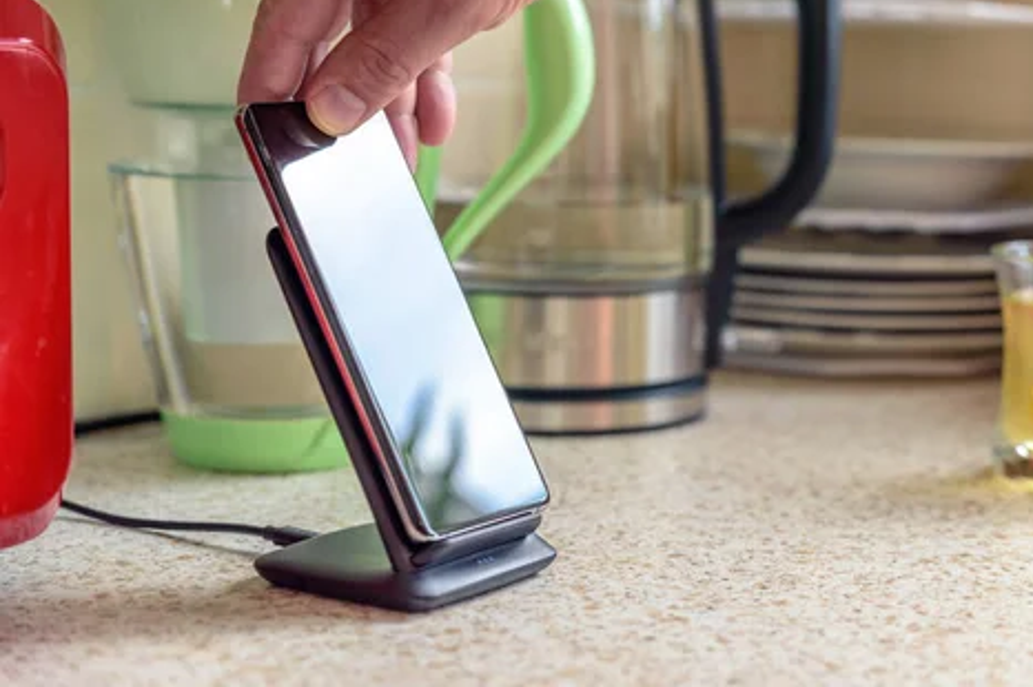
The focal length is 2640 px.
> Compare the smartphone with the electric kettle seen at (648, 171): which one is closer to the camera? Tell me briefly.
The smartphone, by the look of it.
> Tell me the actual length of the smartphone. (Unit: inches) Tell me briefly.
Approximately 5.8 in.
